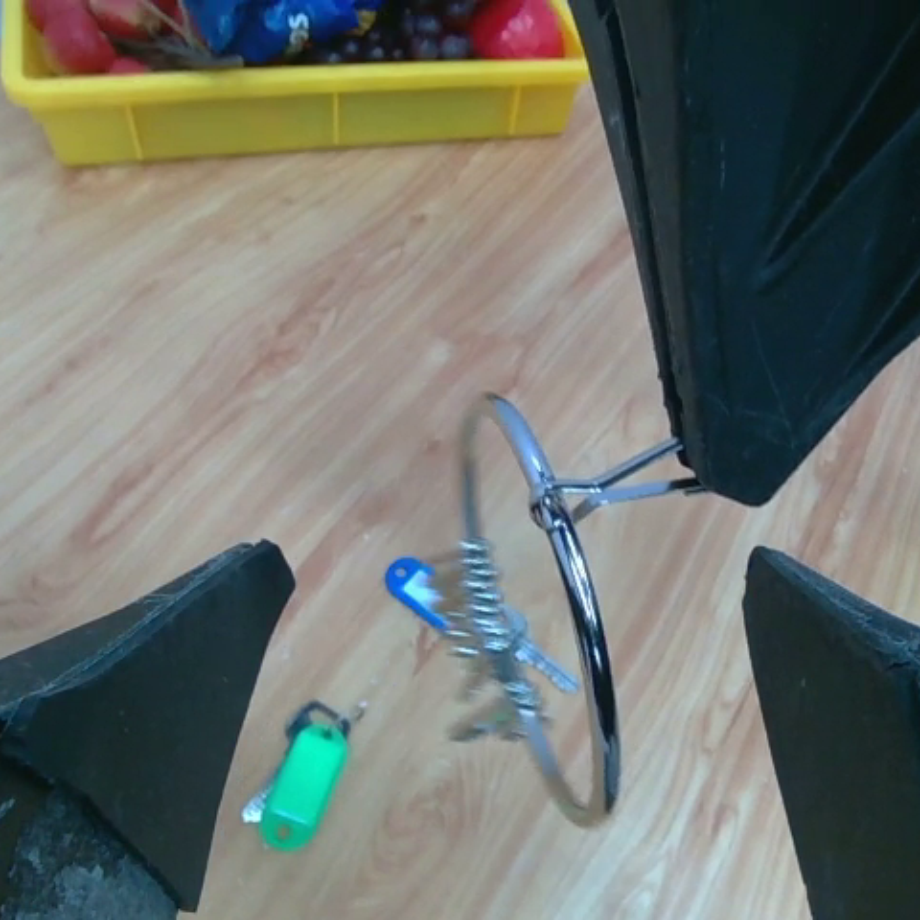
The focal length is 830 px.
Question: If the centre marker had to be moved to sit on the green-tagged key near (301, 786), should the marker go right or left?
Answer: left

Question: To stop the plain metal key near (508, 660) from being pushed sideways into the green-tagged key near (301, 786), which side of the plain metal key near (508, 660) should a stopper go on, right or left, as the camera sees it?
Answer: left

